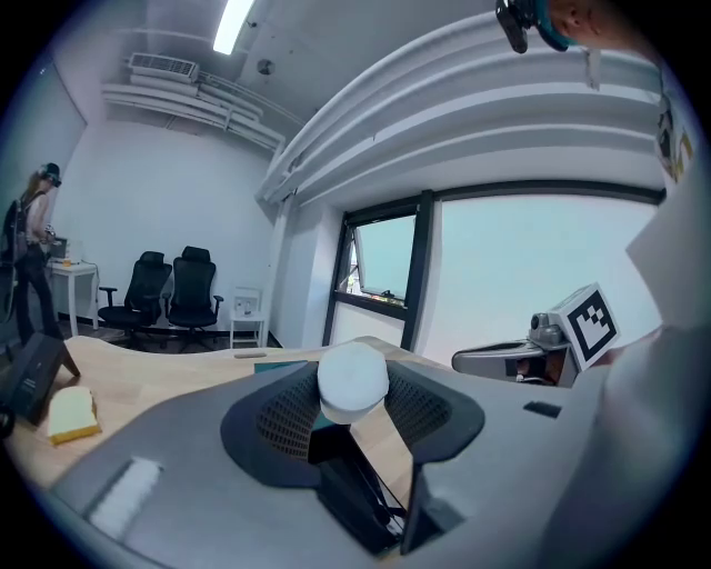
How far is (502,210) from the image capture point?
2.630 feet

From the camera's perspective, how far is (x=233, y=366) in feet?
1.394

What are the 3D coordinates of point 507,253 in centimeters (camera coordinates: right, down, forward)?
(90.2, -16.7, 78.4)

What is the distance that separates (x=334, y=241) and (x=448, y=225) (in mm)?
1104

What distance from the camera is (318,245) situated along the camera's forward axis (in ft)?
5.287

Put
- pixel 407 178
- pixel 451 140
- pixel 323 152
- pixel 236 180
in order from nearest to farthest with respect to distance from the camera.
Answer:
pixel 451 140, pixel 407 178, pixel 323 152, pixel 236 180

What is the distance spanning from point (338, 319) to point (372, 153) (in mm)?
1571

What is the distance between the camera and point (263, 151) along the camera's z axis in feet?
6.407

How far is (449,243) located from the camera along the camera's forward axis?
41.61 inches

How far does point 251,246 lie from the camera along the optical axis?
2088mm

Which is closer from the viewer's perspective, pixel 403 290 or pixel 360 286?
pixel 403 290

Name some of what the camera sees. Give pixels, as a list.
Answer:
- person (33,239)
- tray (357,489)

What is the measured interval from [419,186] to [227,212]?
2259mm

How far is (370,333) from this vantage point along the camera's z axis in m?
1.423

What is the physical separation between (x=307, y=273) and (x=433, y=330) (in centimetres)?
125.9

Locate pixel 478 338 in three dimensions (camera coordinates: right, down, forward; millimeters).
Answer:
(757, 345, 863)

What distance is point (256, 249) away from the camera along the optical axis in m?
2.141
